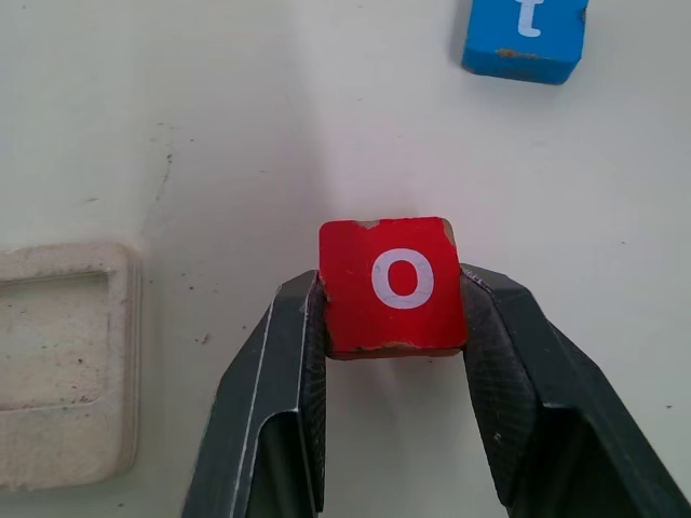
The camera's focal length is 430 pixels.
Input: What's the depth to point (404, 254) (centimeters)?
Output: roughly 9.5cm
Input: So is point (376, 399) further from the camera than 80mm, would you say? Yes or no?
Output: yes
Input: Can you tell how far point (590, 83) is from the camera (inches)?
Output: roughly 4.9in
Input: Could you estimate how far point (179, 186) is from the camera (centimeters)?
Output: roughly 12.4cm
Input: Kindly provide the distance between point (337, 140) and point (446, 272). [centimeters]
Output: roughly 5.5cm
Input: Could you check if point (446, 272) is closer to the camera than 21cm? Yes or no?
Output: yes
